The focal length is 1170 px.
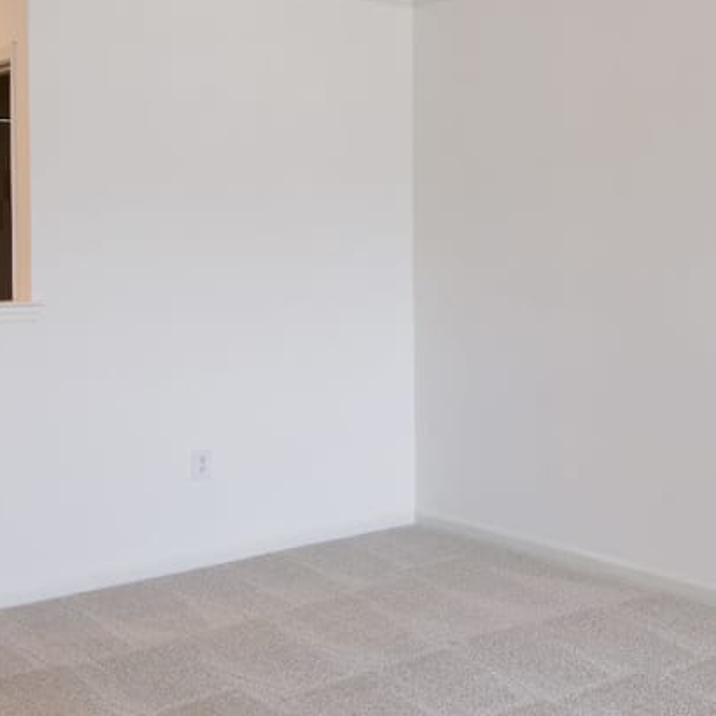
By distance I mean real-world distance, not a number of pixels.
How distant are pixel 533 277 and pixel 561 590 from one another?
4.18ft

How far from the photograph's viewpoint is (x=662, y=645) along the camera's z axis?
3.78 metres

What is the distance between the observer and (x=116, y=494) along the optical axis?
4.81 meters

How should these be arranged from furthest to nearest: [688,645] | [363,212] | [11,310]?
[363,212], [11,310], [688,645]

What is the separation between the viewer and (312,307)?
5.22 meters

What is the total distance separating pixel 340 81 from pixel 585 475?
2.04 m

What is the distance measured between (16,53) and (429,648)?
8.64ft

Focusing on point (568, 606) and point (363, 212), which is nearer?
point (568, 606)

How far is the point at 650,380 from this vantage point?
14.3 ft

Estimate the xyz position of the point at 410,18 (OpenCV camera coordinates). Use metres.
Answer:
(0.25, -1.58, 5.37)

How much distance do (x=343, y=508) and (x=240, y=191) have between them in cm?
148

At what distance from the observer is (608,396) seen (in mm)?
4535

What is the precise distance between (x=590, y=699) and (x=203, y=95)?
9.29 feet

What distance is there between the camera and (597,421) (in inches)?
181

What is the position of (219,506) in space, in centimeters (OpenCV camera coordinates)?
(-55, 60, 505)

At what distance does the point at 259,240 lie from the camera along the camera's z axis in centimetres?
506

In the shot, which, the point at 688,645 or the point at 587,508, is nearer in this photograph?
the point at 688,645

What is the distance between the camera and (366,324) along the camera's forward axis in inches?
212

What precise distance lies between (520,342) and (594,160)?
859mm

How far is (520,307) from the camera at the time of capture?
193 inches

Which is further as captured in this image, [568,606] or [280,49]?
[280,49]

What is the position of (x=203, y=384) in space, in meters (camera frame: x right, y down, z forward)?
(-0.61, 0.10, 4.98)

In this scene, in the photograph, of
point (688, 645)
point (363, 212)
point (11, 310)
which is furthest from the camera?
point (363, 212)
